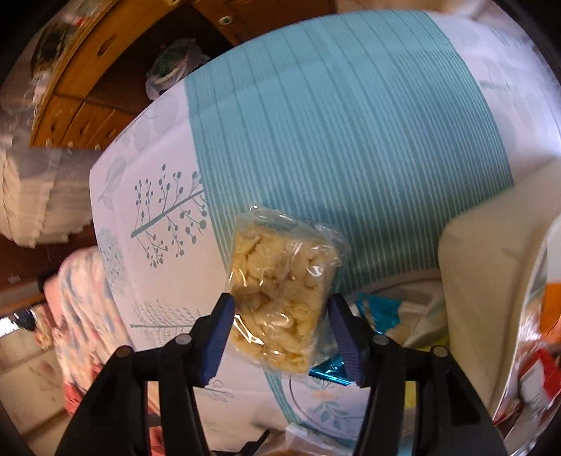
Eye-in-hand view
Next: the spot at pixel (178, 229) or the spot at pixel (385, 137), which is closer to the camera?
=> spot at pixel (385, 137)
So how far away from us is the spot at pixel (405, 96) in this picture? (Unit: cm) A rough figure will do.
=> 10
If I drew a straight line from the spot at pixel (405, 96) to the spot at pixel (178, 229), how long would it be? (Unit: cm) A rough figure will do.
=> 20
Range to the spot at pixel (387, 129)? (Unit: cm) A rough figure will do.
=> 11
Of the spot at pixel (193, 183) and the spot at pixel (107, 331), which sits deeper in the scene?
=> spot at pixel (107, 331)
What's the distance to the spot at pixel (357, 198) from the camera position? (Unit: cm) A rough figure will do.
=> 12
